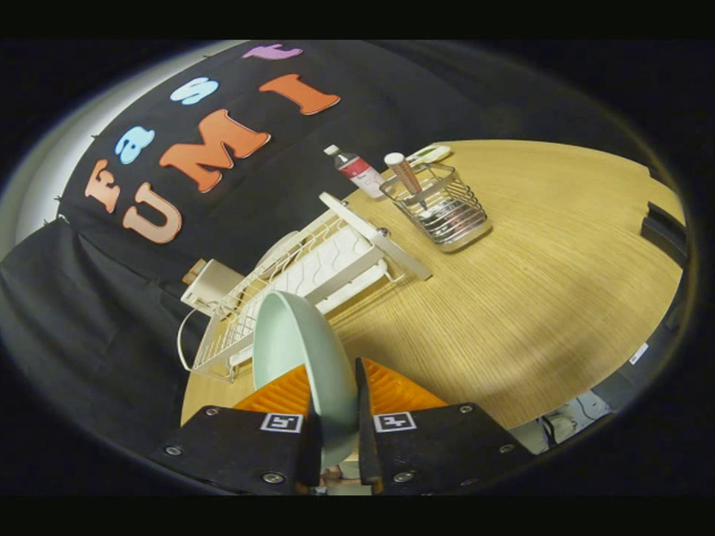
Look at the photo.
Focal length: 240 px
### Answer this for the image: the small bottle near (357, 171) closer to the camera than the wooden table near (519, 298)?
no

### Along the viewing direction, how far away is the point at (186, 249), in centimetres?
79.6 centimeters

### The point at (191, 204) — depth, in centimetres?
70.5 centimeters

